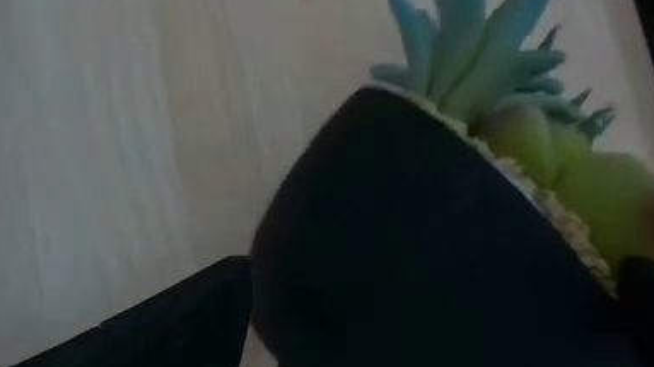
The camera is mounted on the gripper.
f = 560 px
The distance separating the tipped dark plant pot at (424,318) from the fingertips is 0.5 inches.
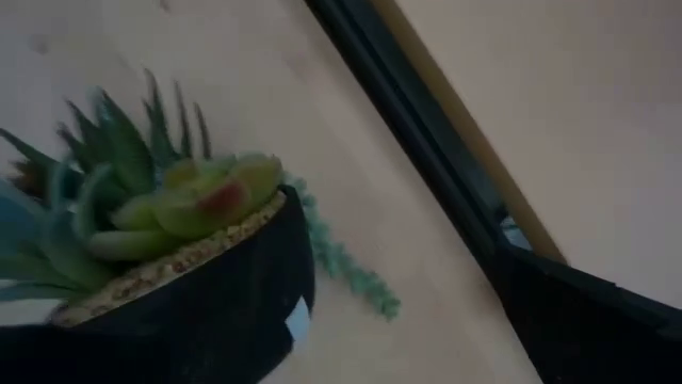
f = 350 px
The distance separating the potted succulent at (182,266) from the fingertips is 2.2 inches.
